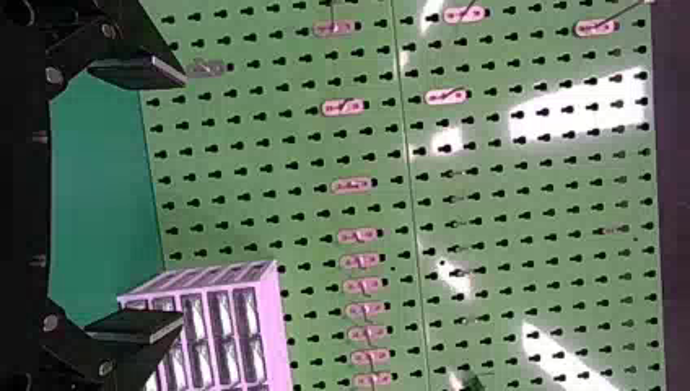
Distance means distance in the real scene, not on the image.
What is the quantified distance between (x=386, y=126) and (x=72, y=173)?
504mm

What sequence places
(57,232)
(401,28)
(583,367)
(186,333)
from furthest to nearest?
1. (583,367)
2. (401,28)
3. (186,333)
4. (57,232)

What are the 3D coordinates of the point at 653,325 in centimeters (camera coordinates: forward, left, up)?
(71.7, -63.6, -26.1)

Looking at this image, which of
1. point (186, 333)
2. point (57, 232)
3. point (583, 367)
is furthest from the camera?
point (583, 367)

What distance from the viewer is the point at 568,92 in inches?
26.76

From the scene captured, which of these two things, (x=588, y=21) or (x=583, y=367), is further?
(x=583, y=367)

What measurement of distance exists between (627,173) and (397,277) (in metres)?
0.503

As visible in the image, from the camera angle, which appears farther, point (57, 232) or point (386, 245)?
point (386, 245)

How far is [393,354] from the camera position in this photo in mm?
732

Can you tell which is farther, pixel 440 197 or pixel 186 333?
pixel 440 197

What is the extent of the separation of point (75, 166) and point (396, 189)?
0.514m

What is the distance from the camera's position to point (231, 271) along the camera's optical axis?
63.1 centimetres

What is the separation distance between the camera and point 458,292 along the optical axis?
70.2cm

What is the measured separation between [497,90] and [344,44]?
0.318 meters

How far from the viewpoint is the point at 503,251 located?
27.56 inches

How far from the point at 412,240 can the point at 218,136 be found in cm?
42.6

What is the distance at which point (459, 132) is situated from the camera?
0.681m

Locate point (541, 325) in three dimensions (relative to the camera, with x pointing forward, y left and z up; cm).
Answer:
(71.3, -40.3, -26.0)

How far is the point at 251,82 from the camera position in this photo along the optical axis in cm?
66.5

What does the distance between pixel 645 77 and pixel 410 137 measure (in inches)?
19.89

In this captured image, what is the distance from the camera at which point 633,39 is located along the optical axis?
67.6cm

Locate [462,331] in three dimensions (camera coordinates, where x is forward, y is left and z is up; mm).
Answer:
(710, -241, -271)

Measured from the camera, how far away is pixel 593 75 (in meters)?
0.677
